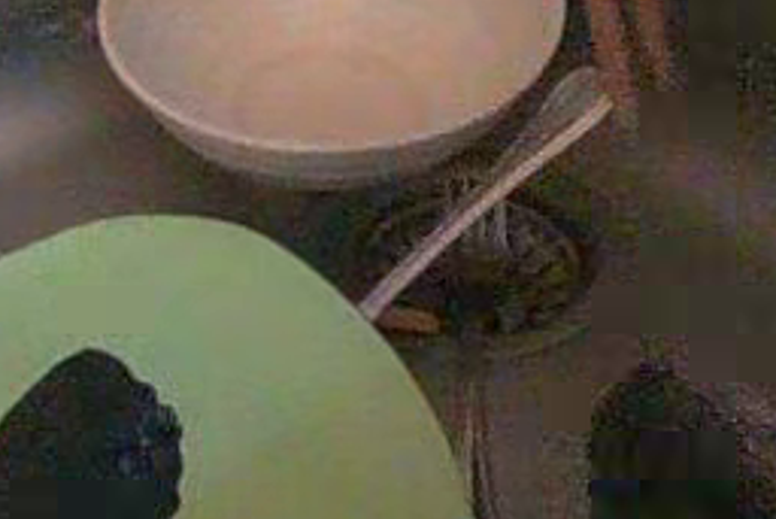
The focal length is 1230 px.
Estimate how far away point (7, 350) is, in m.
0.386
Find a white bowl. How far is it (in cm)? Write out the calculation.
Pixel: (322, 28)
Opposite edges: (101, 27), (562, 27)
Apparent size = 562 − 101 = 461 px
True size ≈ 15.5 cm
Depth = focal length × true size / apparent size = 1230 × 15.5 / 461 = 41.4 cm
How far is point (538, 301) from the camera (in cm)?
41.1
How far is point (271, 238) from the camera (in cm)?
41.9
